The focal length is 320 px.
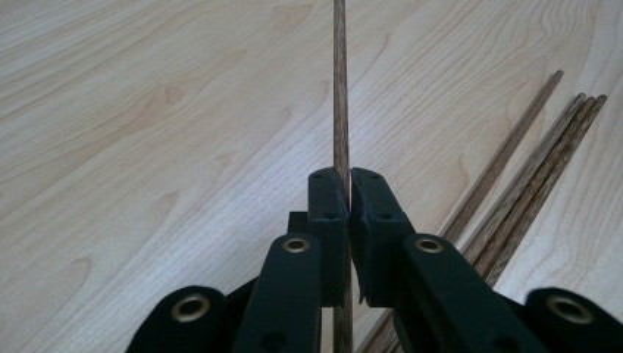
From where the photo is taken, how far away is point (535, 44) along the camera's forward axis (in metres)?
0.23

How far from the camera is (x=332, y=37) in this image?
229 mm

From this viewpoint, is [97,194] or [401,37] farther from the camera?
[401,37]

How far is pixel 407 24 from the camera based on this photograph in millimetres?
239

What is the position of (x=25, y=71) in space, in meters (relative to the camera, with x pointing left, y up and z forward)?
(0.185, 0.068, 0.204)

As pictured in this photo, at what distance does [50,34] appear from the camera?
21.9 centimetres

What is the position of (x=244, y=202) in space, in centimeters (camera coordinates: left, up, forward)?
(3.6, -1.3, 17.1)

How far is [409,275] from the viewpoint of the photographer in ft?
0.22

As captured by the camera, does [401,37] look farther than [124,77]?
Yes

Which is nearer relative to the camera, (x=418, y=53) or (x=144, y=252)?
(x=144, y=252)

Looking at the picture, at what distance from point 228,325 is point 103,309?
0.12 m

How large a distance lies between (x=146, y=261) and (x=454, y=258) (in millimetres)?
144

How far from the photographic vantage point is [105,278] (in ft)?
0.49

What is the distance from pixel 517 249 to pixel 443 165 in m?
0.06

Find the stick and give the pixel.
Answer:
(338,88)

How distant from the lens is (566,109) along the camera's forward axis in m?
0.20

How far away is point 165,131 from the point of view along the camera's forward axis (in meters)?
0.19

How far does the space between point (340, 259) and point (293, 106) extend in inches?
5.43
